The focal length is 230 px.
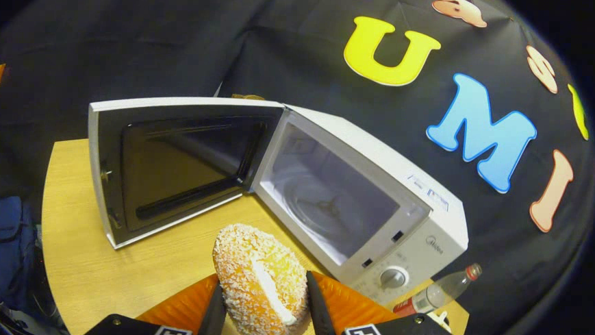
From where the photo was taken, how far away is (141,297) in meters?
0.186

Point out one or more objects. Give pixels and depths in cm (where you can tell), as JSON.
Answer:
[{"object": "white microwave oven", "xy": [374, 207]}, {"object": "plastic bottle", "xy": [435, 293], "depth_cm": 25.1}, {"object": "sugar-coated bun", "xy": [261, 293], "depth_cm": 9.8}]

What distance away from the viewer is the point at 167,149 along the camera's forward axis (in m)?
0.234

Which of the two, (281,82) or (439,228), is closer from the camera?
(439,228)

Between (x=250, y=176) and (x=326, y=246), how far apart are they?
0.226 m

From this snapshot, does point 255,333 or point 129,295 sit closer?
point 255,333

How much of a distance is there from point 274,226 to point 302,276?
0.325 m

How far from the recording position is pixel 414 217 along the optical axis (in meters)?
0.259

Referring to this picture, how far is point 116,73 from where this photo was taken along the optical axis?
80.0 centimetres

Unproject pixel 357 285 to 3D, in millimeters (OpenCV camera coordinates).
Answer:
(102, 207, 296)

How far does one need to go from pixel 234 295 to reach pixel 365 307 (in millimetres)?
71

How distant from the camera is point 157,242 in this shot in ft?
0.908

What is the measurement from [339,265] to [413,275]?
14.7 centimetres

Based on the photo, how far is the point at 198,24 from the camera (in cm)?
78.7

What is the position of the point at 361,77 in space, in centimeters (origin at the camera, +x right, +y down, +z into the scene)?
(23.6, -36.3, 71.0)

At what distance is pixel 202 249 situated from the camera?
31.0 centimetres

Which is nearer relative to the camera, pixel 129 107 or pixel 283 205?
pixel 129 107

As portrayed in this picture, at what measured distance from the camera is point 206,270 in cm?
27.9
